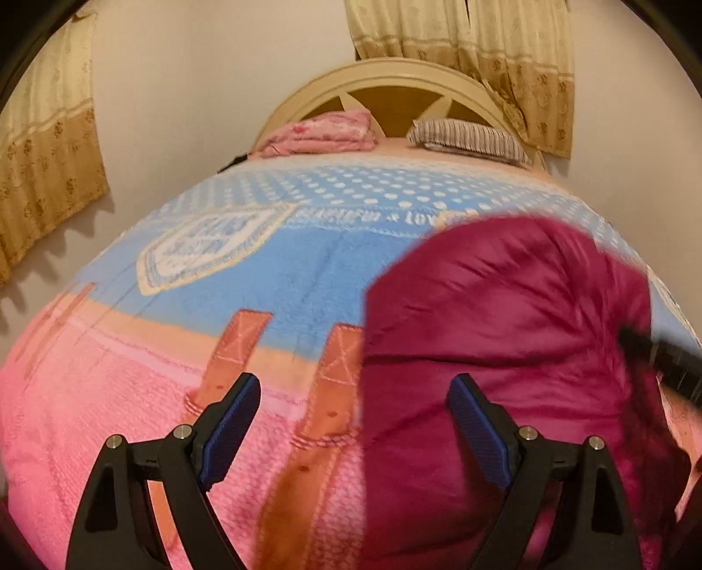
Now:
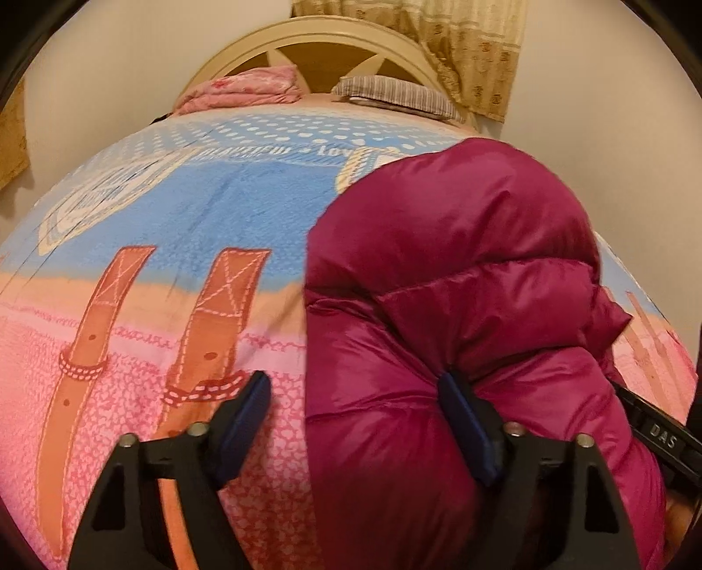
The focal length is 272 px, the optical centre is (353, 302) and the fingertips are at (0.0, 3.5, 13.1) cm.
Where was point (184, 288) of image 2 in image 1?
[305, 356]
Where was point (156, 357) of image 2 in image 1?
[284, 410]
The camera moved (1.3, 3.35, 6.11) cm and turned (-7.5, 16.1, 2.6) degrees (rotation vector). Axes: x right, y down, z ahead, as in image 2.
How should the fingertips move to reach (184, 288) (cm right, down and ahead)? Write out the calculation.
Match in image 1: (305, 356)
Lens distortion: too large to triangulate
Estimated depth ≈ 17.4 cm
Right of the camera ≈ -12.6 cm
Down from the camera ≈ -1.0 cm
Offset = (right, down, depth) − fingertips = (-12.6, -1.0, 17.4) − (0.0, 3.5, 13.1) = (-12.6, -4.5, 4.3) cm
If I closed now, would that point be between the fingertips? no
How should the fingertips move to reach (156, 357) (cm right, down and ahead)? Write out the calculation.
Match in image 1: (284, 410)
Lens distortion: too large to triangulate
Estimated depth ≈ 13.5 cm
Right of the camera ≈ -12.4 cm
Down from the camera ≈ 3.4 cm
Offset = (right, down, depth) − fingertips = (-12.4, 3.4, 13.5) − (0.0, 3.5, 13.1) = (-12.4, -0.1, 0.4) cm
If I closed now, would that point be between the fingertips? no
